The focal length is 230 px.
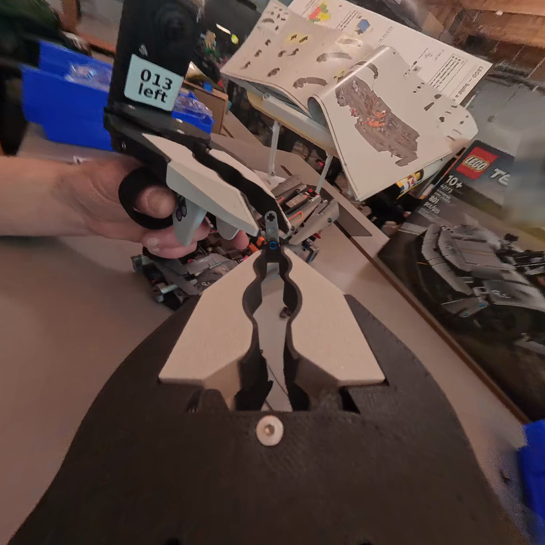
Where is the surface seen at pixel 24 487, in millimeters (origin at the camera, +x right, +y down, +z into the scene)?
(-152, 132, 140)

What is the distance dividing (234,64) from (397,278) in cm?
58.5

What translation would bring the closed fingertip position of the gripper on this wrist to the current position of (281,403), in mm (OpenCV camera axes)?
(8, 144, 73)

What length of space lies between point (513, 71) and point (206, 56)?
6.185 metres

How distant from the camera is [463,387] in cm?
34.0

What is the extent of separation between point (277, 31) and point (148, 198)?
0.581 metres

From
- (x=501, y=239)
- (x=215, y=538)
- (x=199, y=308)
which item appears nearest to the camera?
(x=215, y=538)

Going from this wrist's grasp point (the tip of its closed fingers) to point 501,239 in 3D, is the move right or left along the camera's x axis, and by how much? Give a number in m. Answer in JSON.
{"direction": "right", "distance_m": 0.356}

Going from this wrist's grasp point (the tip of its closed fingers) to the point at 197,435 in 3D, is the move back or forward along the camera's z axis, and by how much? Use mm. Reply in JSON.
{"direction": "back", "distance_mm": 104}

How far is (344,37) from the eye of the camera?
455 millimetres

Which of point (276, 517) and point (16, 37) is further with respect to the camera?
point (16, 37)

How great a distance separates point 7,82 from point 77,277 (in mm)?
943

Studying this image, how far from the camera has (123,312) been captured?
237 millimetres

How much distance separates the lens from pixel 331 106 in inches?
15.26

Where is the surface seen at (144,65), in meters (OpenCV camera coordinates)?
(-0.093, -0.150, 0.166)

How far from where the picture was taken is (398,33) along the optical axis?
463 millimetres

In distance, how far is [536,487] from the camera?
235mm

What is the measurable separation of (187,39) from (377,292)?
42.8cm

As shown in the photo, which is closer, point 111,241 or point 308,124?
point 111,241

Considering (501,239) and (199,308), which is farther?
(501,239)

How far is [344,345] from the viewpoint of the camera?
73 mm

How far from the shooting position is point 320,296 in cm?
9.4

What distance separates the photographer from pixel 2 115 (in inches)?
27.30

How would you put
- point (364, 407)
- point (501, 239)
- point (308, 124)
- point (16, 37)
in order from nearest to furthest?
point (364, 407)
point (501, 239)
point (308, 124)
point (16, 37)

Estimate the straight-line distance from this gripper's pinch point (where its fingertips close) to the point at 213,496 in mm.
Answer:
125

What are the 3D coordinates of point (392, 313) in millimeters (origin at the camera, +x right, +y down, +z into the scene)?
(213, 73, 404)

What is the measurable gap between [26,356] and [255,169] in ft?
2.006
